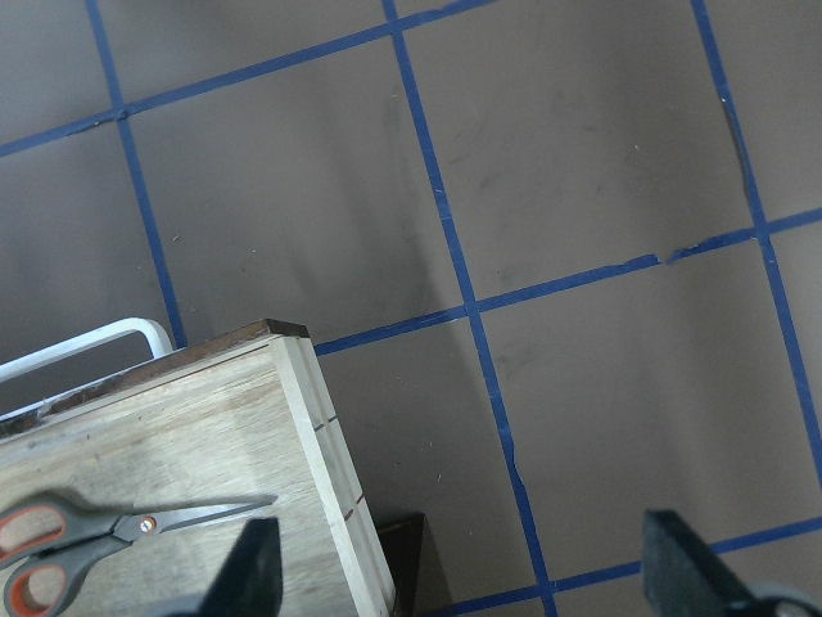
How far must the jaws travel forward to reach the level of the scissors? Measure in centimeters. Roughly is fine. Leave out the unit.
21
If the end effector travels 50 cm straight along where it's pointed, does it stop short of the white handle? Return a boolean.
False
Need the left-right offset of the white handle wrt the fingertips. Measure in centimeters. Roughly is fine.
left 17
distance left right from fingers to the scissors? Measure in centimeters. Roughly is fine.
left 23
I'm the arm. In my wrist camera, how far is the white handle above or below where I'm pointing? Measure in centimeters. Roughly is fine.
up 3
